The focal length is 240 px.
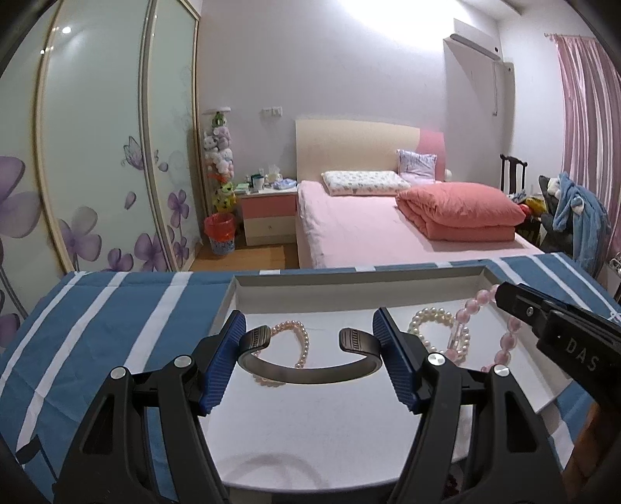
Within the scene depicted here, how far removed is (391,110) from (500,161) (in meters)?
1.636

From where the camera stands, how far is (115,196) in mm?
843

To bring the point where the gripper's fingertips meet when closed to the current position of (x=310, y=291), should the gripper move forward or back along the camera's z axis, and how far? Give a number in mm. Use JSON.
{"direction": "forward", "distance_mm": 128}

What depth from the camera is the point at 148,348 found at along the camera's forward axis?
0.190m

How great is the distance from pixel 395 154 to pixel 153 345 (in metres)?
2.241

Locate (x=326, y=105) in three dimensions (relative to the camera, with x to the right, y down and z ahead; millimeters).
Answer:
(147, -1275, 1809)

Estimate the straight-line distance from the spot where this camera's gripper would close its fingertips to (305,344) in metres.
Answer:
0.092

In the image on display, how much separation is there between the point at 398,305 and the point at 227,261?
168.1 centimetres

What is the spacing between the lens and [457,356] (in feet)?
0.570

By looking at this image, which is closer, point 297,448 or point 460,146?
point 297,448

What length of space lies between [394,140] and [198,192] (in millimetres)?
1823

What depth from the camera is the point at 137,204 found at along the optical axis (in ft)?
3.414

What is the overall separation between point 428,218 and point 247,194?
1.308 m

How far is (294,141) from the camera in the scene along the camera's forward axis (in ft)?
6.342

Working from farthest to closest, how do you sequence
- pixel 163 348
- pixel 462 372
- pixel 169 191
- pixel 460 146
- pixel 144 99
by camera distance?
pixel 460 146, pixel 169 191, pixel 144 99, pixel 163 348, pixel 462 372

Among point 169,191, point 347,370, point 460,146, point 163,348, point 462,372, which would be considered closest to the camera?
point 462,372

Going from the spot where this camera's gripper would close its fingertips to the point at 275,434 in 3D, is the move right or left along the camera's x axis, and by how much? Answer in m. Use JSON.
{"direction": "left", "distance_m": 0.024}

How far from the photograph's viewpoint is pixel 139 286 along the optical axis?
11.16 inches

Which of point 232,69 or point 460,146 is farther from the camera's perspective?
point 460,146

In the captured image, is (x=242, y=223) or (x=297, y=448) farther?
(x=242, y=223)

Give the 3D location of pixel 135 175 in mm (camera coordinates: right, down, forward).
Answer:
(-946, -416, 996)

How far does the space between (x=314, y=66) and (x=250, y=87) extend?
23.02 inches

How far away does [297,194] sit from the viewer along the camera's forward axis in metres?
1.810

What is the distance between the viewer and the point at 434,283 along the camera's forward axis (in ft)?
0.862

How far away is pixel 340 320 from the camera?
0.237 meters

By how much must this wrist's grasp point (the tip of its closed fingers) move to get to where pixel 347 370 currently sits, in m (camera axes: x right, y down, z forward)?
(0.019, 0.024, -0.024)

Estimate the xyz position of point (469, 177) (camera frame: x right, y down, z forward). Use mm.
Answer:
(1808, -845, 2188)
